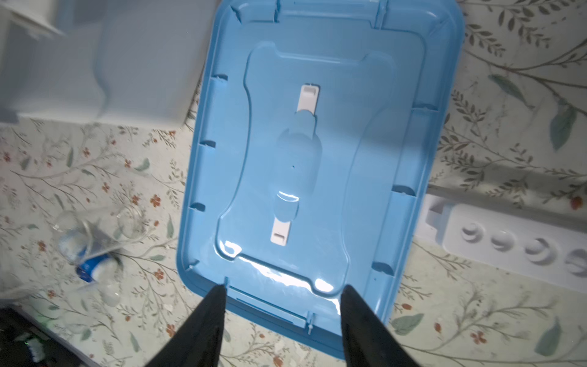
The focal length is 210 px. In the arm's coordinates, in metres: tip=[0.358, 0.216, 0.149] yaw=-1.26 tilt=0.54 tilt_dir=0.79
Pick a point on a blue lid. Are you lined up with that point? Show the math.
Blue lid: pixel (365, 127)
Spot straight below the gripper: (313, 229)
Offset right in the image ≈ 0.053 m
Offset up in the image ≈ 0.099 m
Image right, in the arm's axes = (cos(yaw), sin(yaw)) = (cos(-1.26), sin(-1.26)) = (0.306, -0.952)
Image up, in the arm's axes = (-sin(yaw), cos(yaw)) = (0.952, 0.306)
Move = offset right * image right + offset up * image up = 0.053 * (0.306, -0.952) + 0.099 * (0.952, 0.306) = (0.110, -0.020) m
Goal = tip + move = (0.358, 0.216) + (0.110, -0.020) = (0.468, 0.196) m
Distance to move = sqrt(0.110^2 + (-0.020)^2) = 0.112 m
Lined up (within 0.02 m)? 0.112 >= 0.02, so no
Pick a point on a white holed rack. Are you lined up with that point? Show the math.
White holed rack: pixel (508, 245)
Spot straight below the gripper: (313, 229)
Offset right in the image ≈ 0.142 m
Offset up in the image ≈ 0.006 m, ignoring height (the point only appears below the landing spot because of the viewpoint)
Image right, in the arm's axes = (cos(yaw), sin(yaw)) = (cos(-1.26), sin(-1.26)) = (0.306, -0.952)
Image up, in the arm's axes = (-sin(yaw), cos(yaw)) = (0.952, 0.306)
Move = offset right * image right + offset up * image up = 0.142 * (0.306, -0.952) + 0.006 * (0.952, 0.306) = (0.049, -0.133) m
Goal = tip + move = (0.358, 0.216) + (0.049, -0.133) = (0.407, 0.083) m
Distance to move = sqrt(0.049^2 + (-0.133)^2) = 0.142 m
Lined up (within 0.02 m)? 0.142 >= 0.02, so no
